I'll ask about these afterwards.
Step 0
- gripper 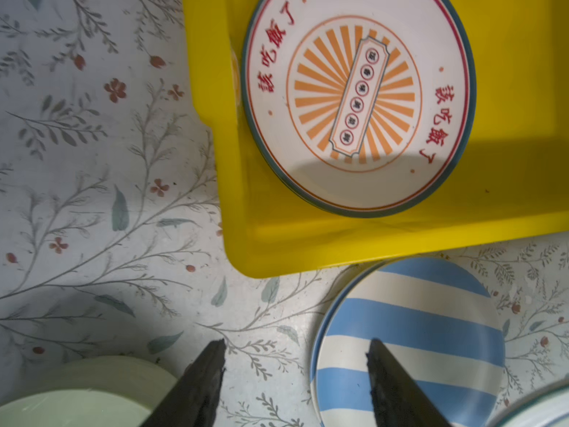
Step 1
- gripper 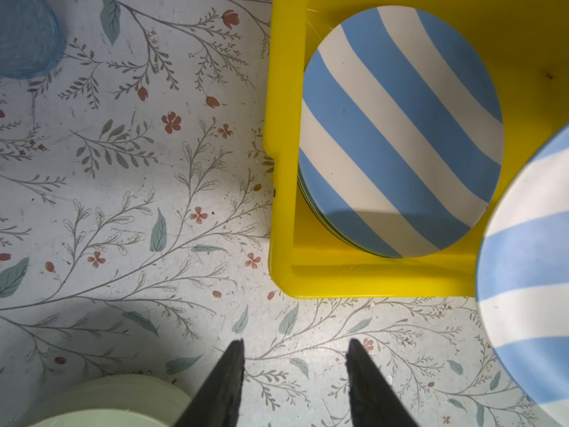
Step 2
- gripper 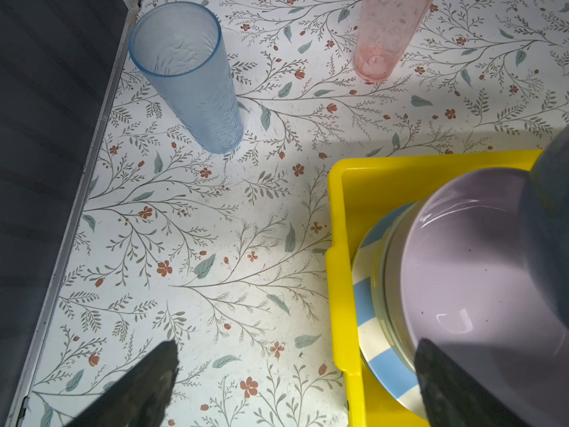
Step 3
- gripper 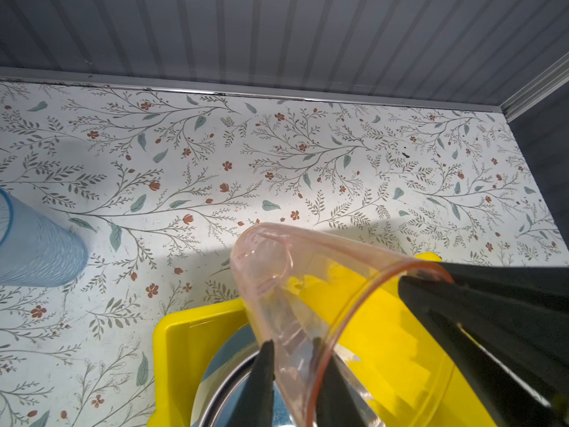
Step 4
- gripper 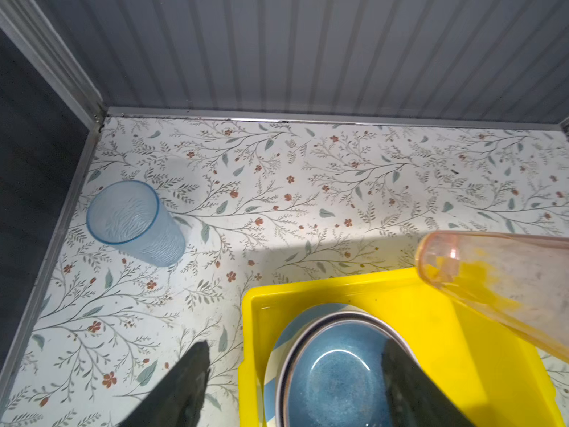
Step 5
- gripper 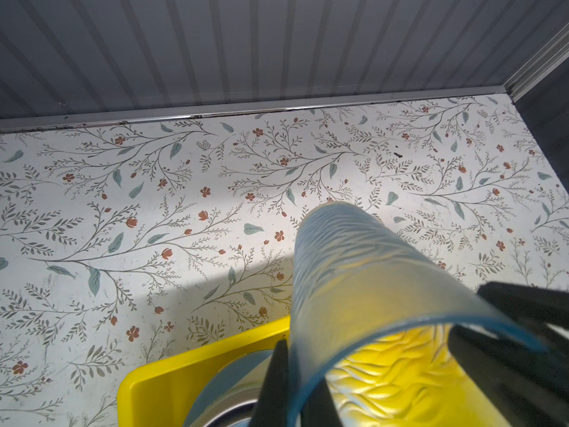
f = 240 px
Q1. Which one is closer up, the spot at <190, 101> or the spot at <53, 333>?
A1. spot at <53, 333>

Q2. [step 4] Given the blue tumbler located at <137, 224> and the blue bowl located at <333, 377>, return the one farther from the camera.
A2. blue tumbler

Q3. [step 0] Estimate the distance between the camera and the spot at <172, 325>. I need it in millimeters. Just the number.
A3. 216

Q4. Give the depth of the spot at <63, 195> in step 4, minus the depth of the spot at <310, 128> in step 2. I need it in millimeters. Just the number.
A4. 150

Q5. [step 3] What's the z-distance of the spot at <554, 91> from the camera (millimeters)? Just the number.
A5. 573

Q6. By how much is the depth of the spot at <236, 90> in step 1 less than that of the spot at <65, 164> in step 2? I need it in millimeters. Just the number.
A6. 145

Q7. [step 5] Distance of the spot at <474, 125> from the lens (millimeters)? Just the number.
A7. 521

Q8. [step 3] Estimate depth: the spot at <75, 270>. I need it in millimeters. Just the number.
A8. 325

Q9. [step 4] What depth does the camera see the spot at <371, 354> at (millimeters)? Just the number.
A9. 279

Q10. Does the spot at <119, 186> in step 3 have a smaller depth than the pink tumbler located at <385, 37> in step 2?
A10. nope

